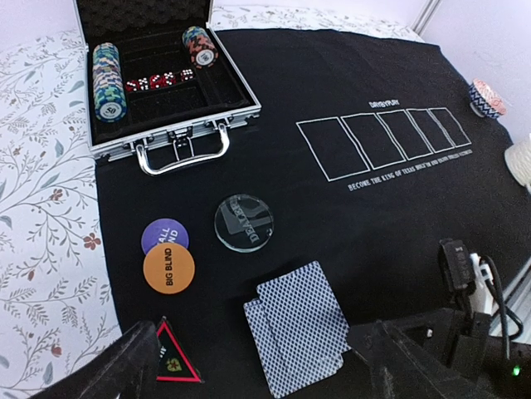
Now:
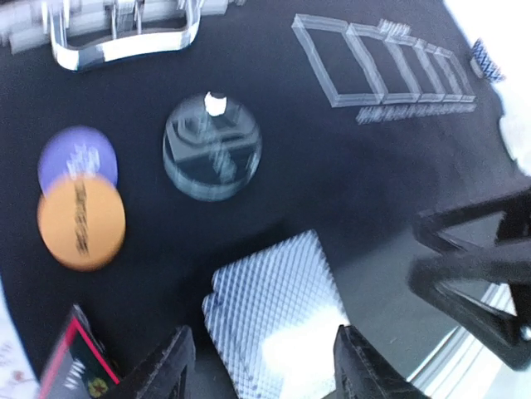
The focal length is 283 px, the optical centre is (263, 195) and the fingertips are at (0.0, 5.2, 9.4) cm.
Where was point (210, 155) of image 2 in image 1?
[243, 230]
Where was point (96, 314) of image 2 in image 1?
[178, 319]
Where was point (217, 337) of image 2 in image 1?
[257, 324]
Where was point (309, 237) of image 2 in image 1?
[314, 265]
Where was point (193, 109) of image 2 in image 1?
[231, 203]
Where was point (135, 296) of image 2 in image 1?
[201, 308]
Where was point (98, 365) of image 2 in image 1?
[175, 350]
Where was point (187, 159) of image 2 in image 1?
[229, 232]
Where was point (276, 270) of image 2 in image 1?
[296, 284]
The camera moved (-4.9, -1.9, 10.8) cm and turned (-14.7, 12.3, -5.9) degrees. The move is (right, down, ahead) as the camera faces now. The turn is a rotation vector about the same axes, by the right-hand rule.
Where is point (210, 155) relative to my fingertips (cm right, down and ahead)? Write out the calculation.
Match in image 1: (243, 230)
Lens distortion: small
With the camera's turn undone = (243, 230) rotated by (14.7, -12.3, 5.9) degrees = (180, 151)
Disparity in x = 180 − 210 = -30 px
Pixels from centre = 180 − 263 = -83 px
Depth = (focal length × move right − pixels from centre × move ahead) ÷ disparity = (283 × (-4.9) − (-83) × 10.8) ÷ (-30) = (-1386.7 − (-896.4)) ÷ (-30) = -490.3 ÷ (-30) = 16.3 cm
Right of the camera = (x − centre x) × depth ÷ focal length = (210 − 263) × 16.3 ÷ 283 = -3.1 cm
Down from the camera = (y − centre y) × depth ÷ focal length = (155 − 195) × 16.3 ÷ 283 = -2.3 cm
From the fingertips = (right, down, depth) − fingertips = (-3.1, -2.3, 16.3) − (0.0, 5.2, 9.4) = (-3.1, -7.5, 6.9) cm
Is that point where the fingertips would close? no
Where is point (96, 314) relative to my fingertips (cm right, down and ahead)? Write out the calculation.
Match in image 1: (178, 319)
Lens distortion: significant, but it mostly cancels in the depth
With the camera's turn undone = (178, 319) rotated by (14.7, -12.3, 5.9) degrees = (106, 234)
Disparity in y = 234 − 314 = -80 px
Pixels from centre = 234 − 195 = 39 px
Depth = (focal length × move down − pixels from centre × move ahead) ÷ disparity = (283 × (-1.9) − 39 × 10.8) ÷ (-80) = (-537.7 − 421.2) ÷ (-80) = -958.9 ÷ (-80) = 12.0 cm
Right of the camera ≈ -8.6 cm
Down from the camera ≈ 6.1 cm
From the fingertips = (right, down, depth) − fingertips = (-8.6, 6.1, 12.0) − (0.0, 5.2, 9.4) = (-8.6, 0.9, 2.6) cm
Is that point where the fingertips would close? no
